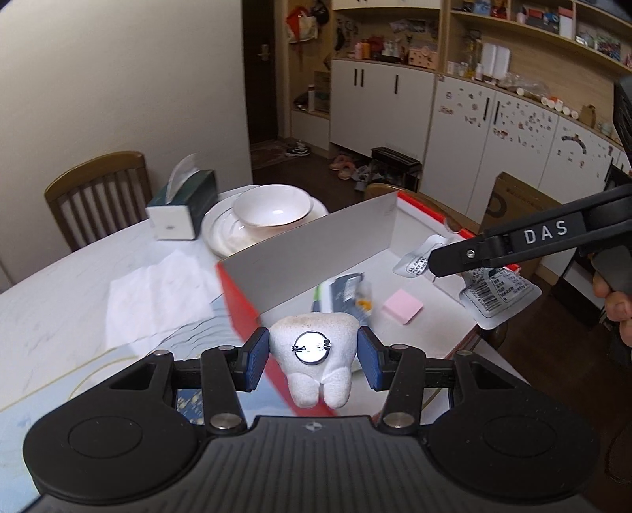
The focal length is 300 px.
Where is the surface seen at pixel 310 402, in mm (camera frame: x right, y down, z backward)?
(-1, 69, -136)

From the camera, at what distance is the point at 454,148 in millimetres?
1640

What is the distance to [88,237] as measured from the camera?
3.182 feet

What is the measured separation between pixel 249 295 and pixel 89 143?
1018 mm

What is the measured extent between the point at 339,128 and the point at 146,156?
1.807 metres

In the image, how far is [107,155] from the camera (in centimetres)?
84.4

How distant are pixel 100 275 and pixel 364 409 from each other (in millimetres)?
471

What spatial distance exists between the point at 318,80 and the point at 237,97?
5.390ft

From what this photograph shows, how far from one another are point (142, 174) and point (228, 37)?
0.659 metres

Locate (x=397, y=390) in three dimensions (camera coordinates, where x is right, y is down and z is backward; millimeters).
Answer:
(23, 35, -74)

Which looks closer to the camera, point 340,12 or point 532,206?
point 532,206

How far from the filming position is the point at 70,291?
392 millimetres

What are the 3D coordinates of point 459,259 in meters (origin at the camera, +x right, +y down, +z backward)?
(0.087, -0.002, -0.160)

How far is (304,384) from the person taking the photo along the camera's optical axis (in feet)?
0.456

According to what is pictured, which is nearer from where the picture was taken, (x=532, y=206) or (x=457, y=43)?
(x=532, y=206)

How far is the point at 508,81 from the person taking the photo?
4.084 ft

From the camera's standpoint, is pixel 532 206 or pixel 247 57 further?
pixel 247 57

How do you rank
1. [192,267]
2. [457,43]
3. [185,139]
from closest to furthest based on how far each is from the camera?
[192,267] < [185,139] < [457,43]

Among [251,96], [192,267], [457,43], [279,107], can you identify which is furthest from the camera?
[279,107]

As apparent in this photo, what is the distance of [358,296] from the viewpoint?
1.033 feet

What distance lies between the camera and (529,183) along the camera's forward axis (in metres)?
1.316

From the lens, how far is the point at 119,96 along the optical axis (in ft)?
2.596

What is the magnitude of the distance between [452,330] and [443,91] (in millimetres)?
1766
